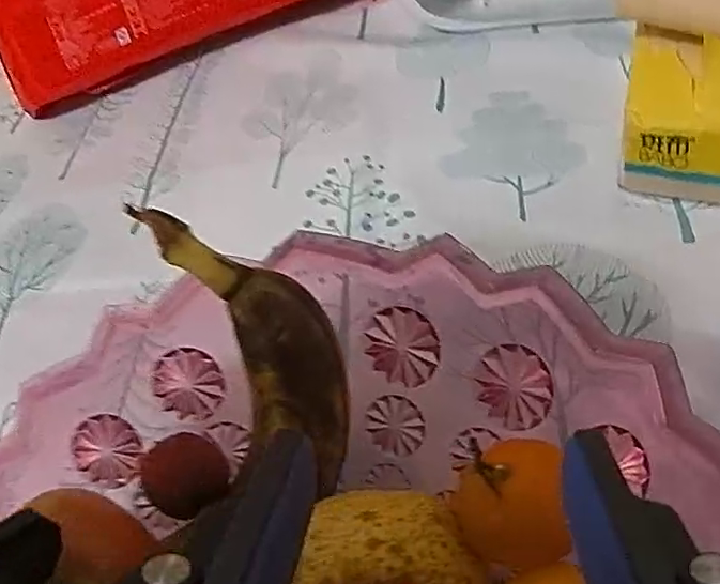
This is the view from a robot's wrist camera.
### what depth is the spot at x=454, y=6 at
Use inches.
15.3

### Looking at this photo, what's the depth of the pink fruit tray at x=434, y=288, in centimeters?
21.8

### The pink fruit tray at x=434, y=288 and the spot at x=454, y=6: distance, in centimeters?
25.2

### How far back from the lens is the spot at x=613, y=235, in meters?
0.281

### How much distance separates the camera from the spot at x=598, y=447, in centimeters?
10.6

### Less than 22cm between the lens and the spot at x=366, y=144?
No

